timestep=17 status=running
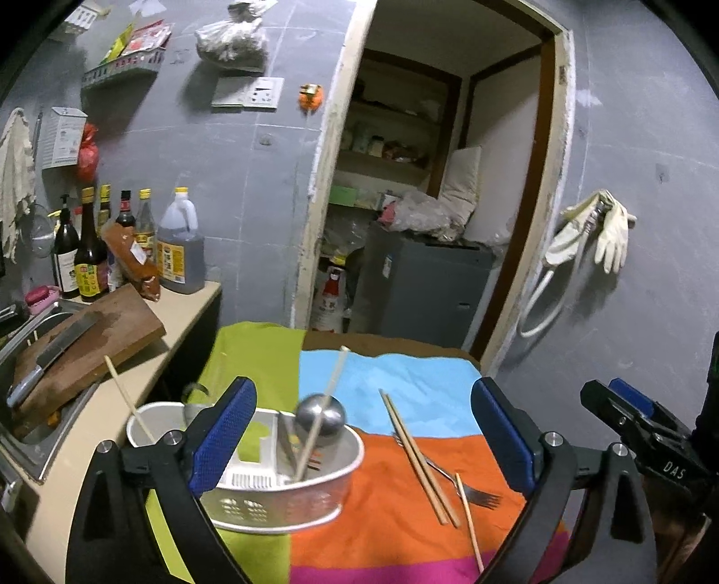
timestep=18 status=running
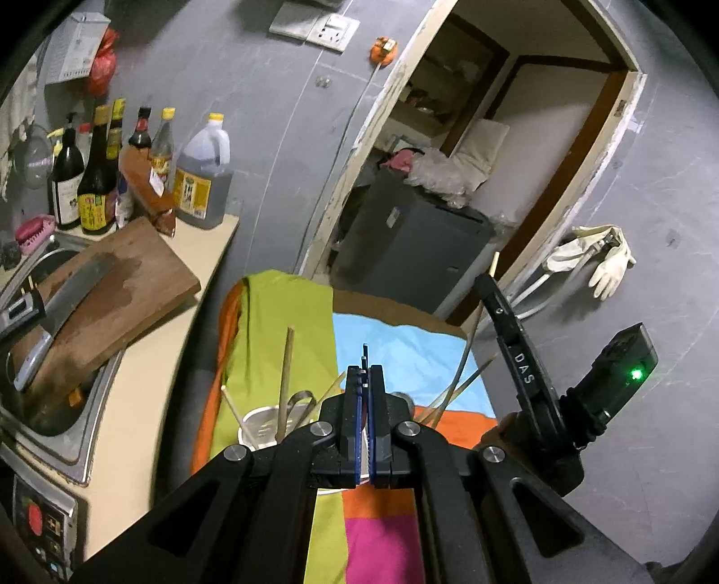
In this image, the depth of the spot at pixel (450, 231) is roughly 46 inches.
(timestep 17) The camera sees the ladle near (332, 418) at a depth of 8 inches.
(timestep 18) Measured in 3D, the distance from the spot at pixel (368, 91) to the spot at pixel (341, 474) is 25 inches.
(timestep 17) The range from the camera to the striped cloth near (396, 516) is 9 inches.
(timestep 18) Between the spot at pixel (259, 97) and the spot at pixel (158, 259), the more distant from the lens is the spot at pixel (259, 97).
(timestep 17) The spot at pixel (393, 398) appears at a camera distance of 16 inches.
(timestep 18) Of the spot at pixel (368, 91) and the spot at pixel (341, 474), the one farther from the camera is the spot at pixel (368, 91).
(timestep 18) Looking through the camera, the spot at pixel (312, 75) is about 17 inches away.
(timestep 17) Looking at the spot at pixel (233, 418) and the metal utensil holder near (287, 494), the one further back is the metal utensil holder near (287, 494).
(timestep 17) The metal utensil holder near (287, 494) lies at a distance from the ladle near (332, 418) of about 3 inches.
